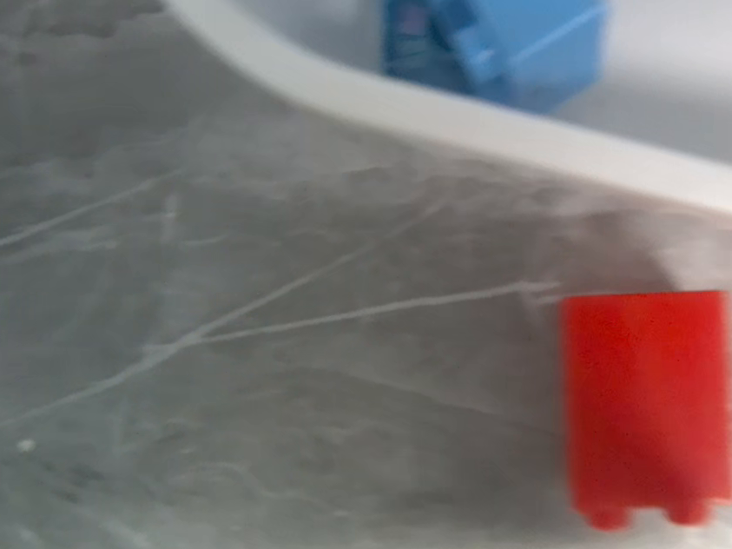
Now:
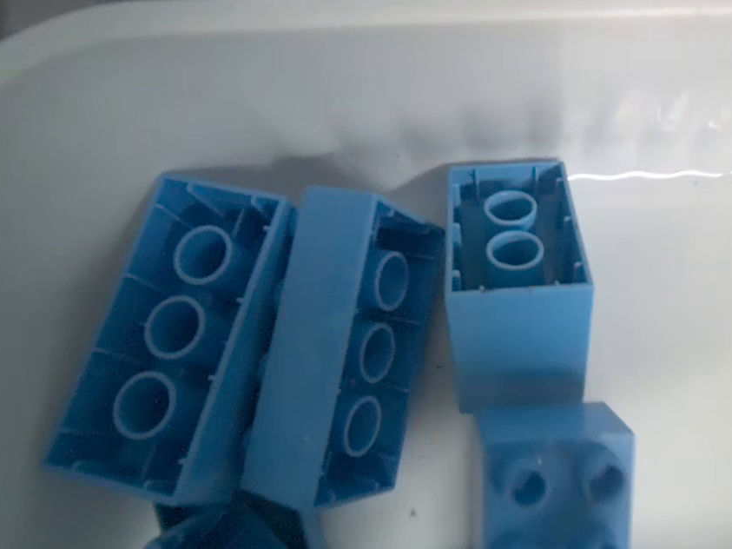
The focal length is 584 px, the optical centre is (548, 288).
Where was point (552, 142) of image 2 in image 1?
out of view
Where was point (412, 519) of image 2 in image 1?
out of view
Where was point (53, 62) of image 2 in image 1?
out of view
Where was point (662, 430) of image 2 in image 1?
out of view
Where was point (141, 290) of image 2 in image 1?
out of view
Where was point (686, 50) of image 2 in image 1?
out of view
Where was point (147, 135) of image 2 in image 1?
out of view
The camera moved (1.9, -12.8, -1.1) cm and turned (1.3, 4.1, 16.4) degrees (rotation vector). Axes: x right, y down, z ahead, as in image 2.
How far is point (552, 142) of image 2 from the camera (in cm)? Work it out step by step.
Match in image 1: out of view, so can't triangulate
Depth by eye ≈ 15.2 cm
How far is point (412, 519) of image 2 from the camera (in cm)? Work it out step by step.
Match in image 1: out of view, so can't triangulate
Depth by eye ≈ 15.4 cm
